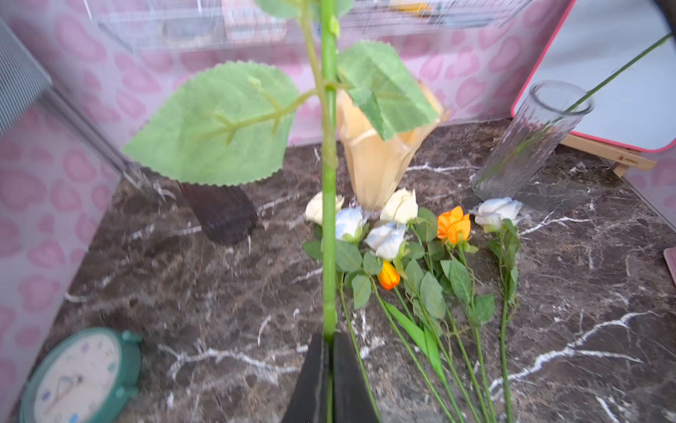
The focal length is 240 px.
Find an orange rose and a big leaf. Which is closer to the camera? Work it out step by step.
Orange rose: pixel (454, 222), depth ≈ 40.8 cm
Big leaf: pixel (186, 144), depth ≈ 7.5 cm
Compare the depths: 7.5 < 40.8
Answer: big leaf
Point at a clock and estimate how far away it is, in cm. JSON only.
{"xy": [81, 388], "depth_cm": 31.7}
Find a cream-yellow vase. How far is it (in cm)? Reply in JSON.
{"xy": [379, 159], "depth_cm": 30.1}
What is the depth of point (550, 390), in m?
0.32
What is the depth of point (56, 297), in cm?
42.7
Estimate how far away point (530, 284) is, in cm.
39.3
